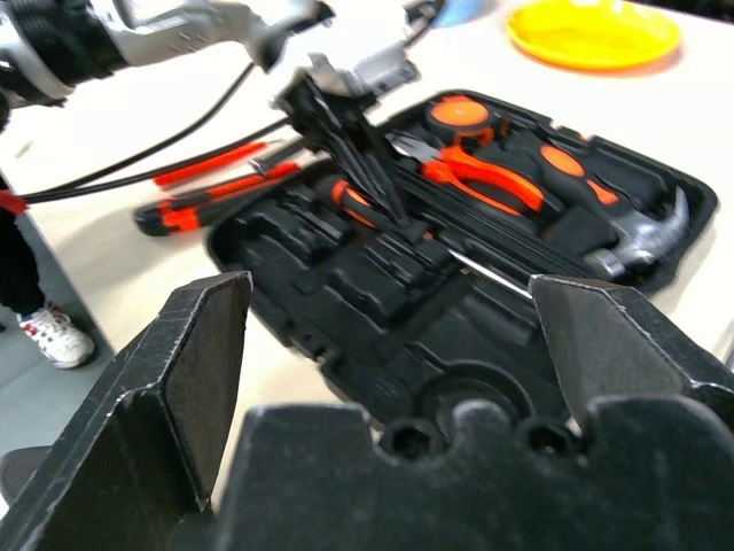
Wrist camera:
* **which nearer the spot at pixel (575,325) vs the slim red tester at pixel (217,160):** the spot at pixel (575,325)
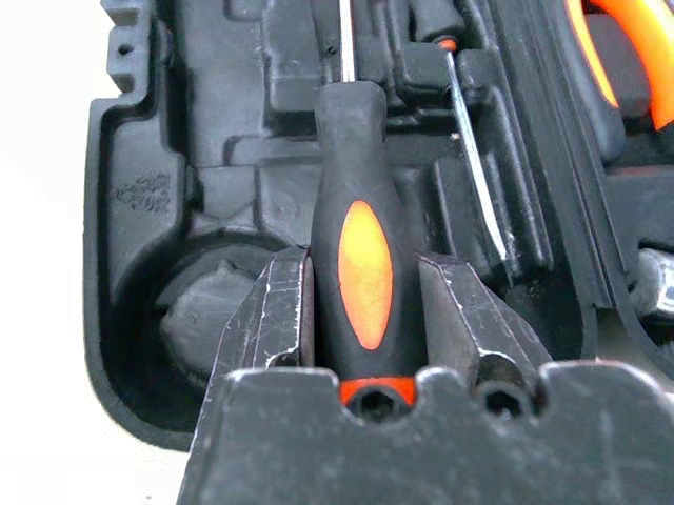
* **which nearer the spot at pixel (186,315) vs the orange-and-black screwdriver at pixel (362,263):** the orange-and-black screwdriver at pixel (362,263)
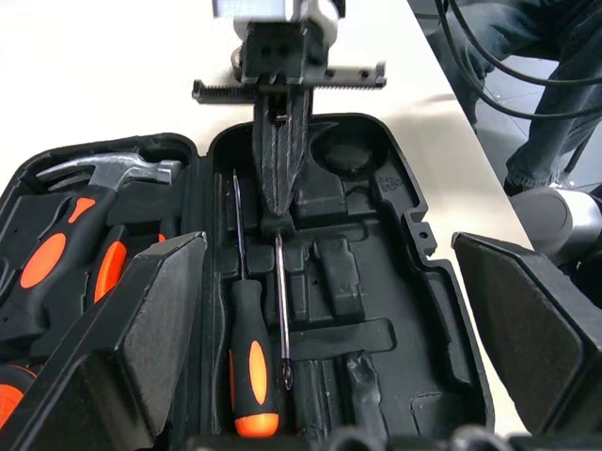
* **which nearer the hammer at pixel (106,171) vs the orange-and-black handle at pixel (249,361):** the orange-and-black handle
